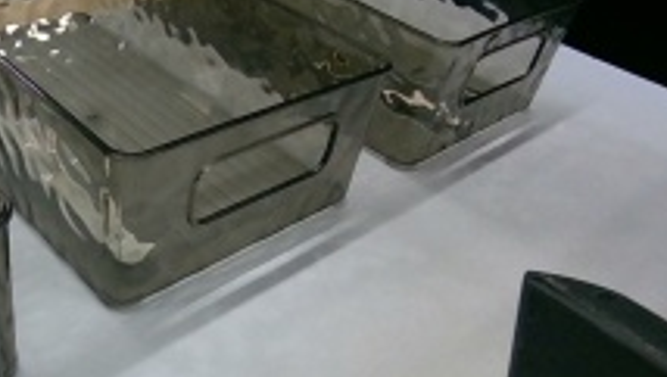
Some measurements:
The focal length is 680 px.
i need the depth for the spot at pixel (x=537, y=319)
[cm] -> Around 9.4 cm.
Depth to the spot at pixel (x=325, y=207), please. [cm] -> 35.0 cm.
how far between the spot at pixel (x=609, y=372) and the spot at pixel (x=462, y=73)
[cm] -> About 31.2 cm apart.
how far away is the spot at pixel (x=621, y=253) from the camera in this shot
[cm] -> 38.2 cm.
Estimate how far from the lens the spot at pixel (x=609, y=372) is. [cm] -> Depth: 8.3 cm.
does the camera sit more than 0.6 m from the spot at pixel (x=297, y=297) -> No.
